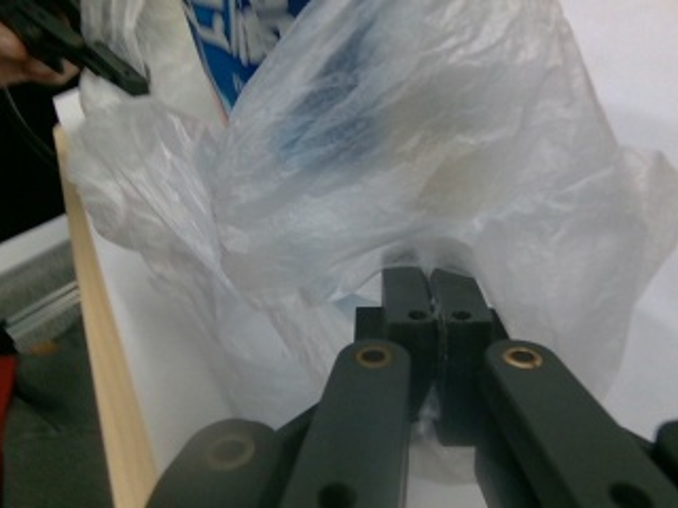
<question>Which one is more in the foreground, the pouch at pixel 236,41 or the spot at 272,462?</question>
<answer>Closer: the spot at 272,462</answer>
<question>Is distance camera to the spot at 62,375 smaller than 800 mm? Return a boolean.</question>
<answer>True</answer>
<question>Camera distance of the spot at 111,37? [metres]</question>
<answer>The camera is 0.307 m from the spot at 111,37.</answer>
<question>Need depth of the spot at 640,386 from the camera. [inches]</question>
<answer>I'd say 6.7 in.</answer>
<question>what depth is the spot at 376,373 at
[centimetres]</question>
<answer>The depth is 6.8 cm.</answer>
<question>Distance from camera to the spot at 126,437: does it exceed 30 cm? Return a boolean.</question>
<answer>False</answer>
